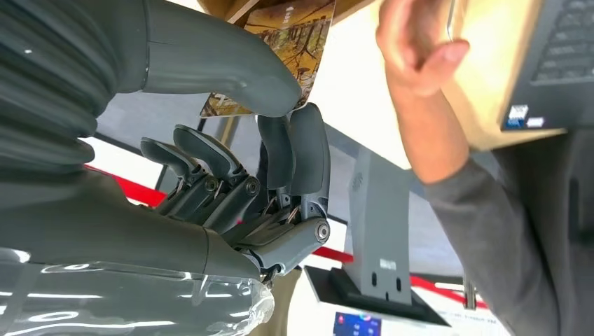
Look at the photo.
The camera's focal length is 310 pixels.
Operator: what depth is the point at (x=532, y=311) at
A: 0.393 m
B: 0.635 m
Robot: A: 0.393 m
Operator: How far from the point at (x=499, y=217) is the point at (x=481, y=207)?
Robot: 0.025 m.
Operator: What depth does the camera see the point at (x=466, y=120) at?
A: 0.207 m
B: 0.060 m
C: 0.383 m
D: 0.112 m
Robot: C: 0.383 m
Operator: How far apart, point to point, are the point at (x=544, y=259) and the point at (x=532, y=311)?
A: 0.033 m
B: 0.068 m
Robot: B: 0.068 m
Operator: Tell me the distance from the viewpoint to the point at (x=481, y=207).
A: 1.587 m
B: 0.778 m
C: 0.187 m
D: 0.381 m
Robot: D: 0.381 m
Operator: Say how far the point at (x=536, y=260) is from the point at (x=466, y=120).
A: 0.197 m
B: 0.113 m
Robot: A: 0.197 m
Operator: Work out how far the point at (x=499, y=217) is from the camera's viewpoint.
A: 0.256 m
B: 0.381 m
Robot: B: 0.381 m
